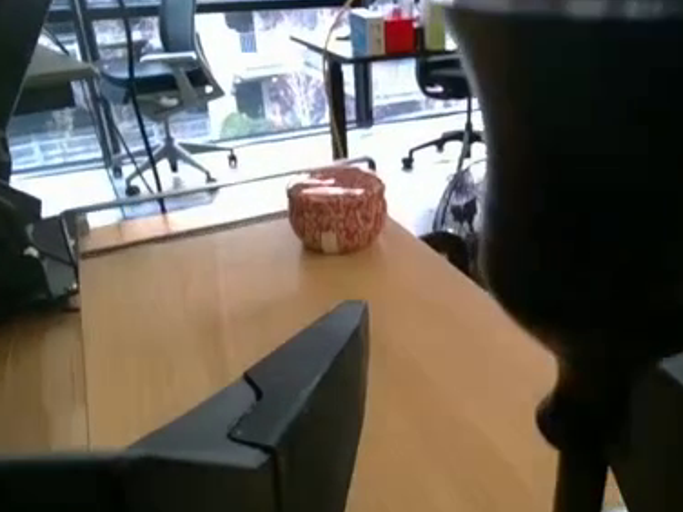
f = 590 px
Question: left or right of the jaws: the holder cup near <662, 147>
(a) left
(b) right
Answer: b

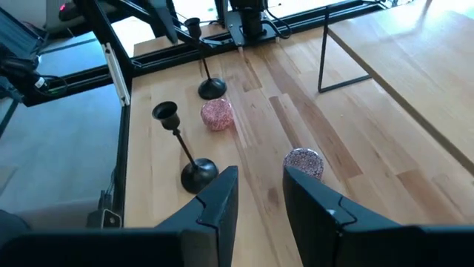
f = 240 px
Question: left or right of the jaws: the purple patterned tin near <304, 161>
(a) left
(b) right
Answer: b

